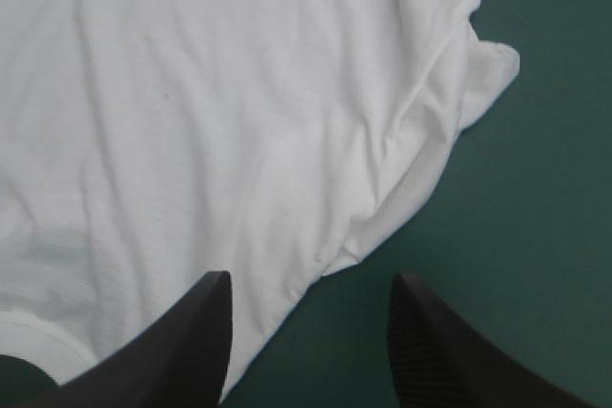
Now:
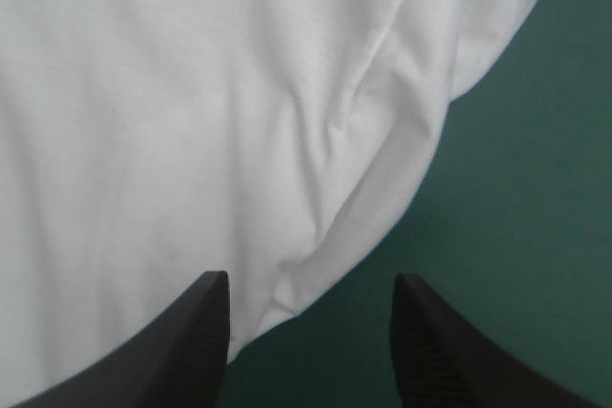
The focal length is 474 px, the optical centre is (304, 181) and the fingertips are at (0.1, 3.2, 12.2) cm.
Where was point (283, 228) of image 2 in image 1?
[354, 199]
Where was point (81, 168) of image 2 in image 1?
[233, 165]
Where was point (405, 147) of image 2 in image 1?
[432, 149]
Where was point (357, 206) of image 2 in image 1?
[402, 187]
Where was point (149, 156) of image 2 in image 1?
[275, 157]
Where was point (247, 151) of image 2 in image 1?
[334, 154]
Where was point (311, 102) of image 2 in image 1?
[375, 126]
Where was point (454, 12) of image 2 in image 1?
[462, 74]
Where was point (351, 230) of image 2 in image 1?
[398, 203]
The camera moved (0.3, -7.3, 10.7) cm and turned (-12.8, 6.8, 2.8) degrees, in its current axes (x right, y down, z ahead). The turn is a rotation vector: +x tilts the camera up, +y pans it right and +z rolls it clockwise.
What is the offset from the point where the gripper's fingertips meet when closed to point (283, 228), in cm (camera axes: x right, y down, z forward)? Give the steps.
Same point in image 1: (354, 199)
Lens distortion: small
Corrected for the turn = (354, 199) rotated by (12.8, -6.8, -2.8) degrees = (296, 91)
Parallax in y = 91 − 228 = -137 px
Pixels from centre = 91 − 181 = -90 px
Depth = (focal length × move down − pixels from centre × move ahead) ÷ parallax = (474 × (-7.3) − (-90) × 10.7) ÷ (-137) = (-3460.2 − (-963)) ÷ (-137) = -2497.2 ÷ (-137) = 18.2 cm
Right of the camera = (x − centre x) × depth ÷ focal length = (283 − 304) × 18.2 ÷ 474 = -0.8 cm
Down from the camera = (y − centre y) × depth ÷ focal length = (228 − 181) × 18.2 ÷ 474 = 1.8 cm
Offset = (right, down, depth) − fingertips = (-0.8, 1.8, 18.2) − (0.1, 3.2, 12.2) = (-0.9, -1.4, 6.0) cm
Would closing now pinch that exact spot? no
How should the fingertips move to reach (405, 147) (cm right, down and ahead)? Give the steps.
Same point in image 1: (432, 149)
Lens distortion: small
Corrected for the turn = (432, 149) rotated by (12.8, -6.8, -2.8) degrees = (373, 36)
Parallax in y = 36 − 147 = -111 px
Pixels from centre = 36 − 181 = -145 px
Depth = (focal length × move down − pixels from centre × move ahead) ÷ parallax = (474 × (-7.3) − (-145) × 10.7) ÷ (-111) = (-3460.2 − (-1551.5)) ÷ (-111) = -1908.7 ÷ (-111) = 17.2 cm
Right of the camera = (x − centre x) × depth ÷ focal length = (405 − 304) × 17.2 ÷ 474 = 3.7 cm
Down from the camera = (y − centre y) × depth ÷ focal length = (147 − 181) × 17.2 ÷ 474 = -1.2 cm
Offset = (right, down, depth) − fingertips = (3.7, -1.2, 17.2) − (0.1, 3.2, 12.2) = (3.6, -4.4, 5.0) cm
Would closing now pinch that exact spot? no
